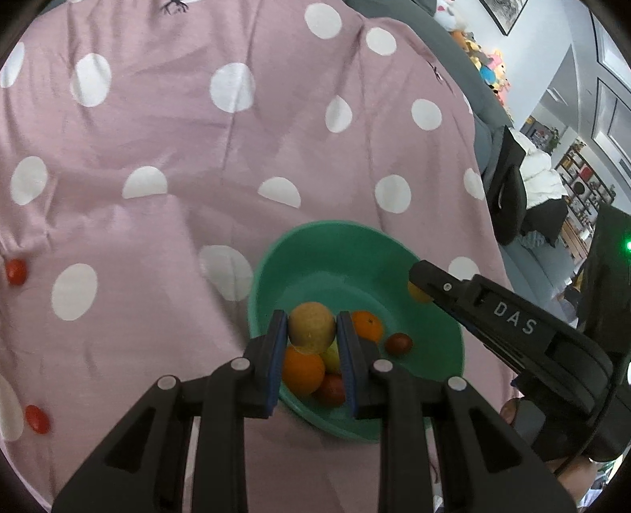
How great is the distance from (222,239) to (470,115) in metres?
0.704

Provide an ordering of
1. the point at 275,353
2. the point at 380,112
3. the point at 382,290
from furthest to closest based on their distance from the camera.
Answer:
the point at 380,112 > the point at 382,290 > the point at 275,353

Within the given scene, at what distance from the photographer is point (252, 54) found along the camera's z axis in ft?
0.756

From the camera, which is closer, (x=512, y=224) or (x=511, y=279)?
(x=511, y=279)

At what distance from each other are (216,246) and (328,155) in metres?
0.257

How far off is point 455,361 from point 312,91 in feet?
1.329

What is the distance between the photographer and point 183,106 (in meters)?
0.235

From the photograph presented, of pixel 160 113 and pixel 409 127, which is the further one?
pixel 409 127

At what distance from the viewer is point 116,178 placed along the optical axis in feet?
0.798

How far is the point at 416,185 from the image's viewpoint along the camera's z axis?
40.1 cm

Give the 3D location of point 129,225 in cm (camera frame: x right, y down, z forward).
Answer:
(-21.5, -3.5, 22.2)

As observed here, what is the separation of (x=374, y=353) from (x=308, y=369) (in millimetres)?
104

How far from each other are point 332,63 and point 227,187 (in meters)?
0.261

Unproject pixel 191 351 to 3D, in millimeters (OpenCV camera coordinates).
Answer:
(-110, 84, 186)

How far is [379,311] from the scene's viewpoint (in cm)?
28.2

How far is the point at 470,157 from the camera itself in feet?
1.354

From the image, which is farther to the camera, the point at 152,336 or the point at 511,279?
the point at 511,279

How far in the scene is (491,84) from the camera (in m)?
0.734

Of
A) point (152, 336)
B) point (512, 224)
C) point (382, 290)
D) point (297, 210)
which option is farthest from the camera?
point (512, 224)

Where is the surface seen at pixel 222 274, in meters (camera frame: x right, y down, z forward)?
(-0.091, 0.017, 0.228)

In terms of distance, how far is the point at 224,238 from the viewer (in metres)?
0.262

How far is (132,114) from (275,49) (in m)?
0.204

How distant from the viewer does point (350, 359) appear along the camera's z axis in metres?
0.085
